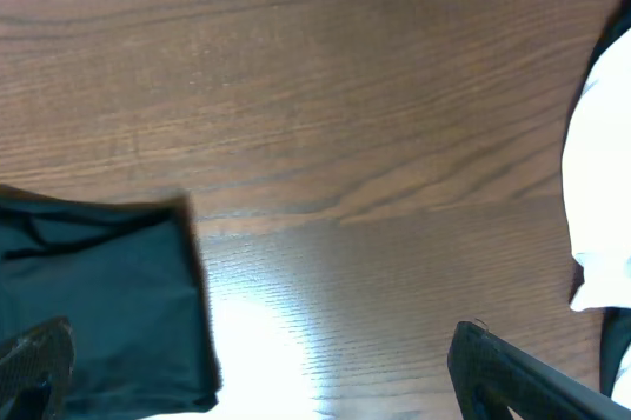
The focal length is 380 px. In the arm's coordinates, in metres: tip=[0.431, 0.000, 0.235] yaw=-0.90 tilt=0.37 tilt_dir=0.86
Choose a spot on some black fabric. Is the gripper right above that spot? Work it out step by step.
Black fabric: pixel (38, 259)
Where the gripper would land: (283, 230)
Offset right in the picture ≈ -0.225 m
Offset up in the picture ≈ -0.029 m
Picture right, in the arm's axes = (cos(yaw), sin(yaw)) = (cos(-0.90), sin(-0.90)) = (0.622, -0.783)
Picture up, in the arm's axes = (-sin(yaw), cos(yaw)) = (0.783, 0.622)
Move = offset right · picture right + offset up · picture up = -0.225 · (0.622, -0.783) + (-0.029) · (0.783, 0.622) = (-0.163, 0.158) m
Target = tip + move = (0.431, 0.000) + (-0.163, 0.158) = (0.268, 0.158) m
Length of the move = √((-0.163)² + 0.158²) = 0.227 m
Lined up (within 0.02 m)? 0.227 ≥ 0.02, so no
